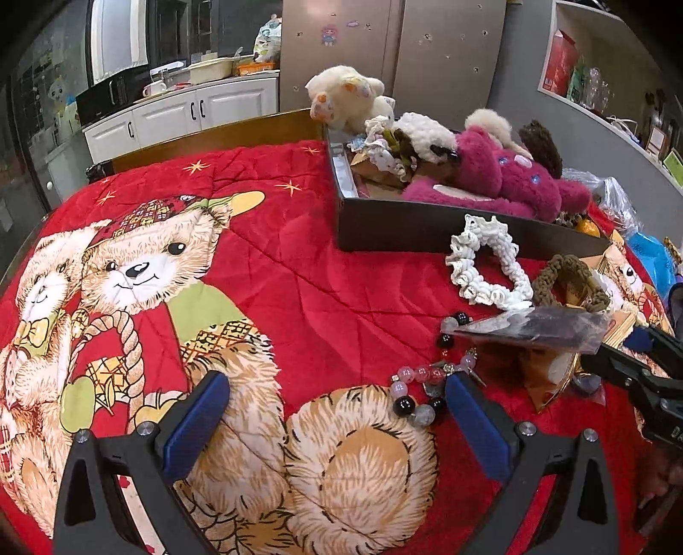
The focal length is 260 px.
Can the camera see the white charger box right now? no
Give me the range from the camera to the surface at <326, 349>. 12.3 centimeters
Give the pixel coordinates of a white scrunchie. <487, 265>
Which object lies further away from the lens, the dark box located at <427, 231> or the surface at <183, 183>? the surface at <183, 183>
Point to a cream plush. <346, 96>
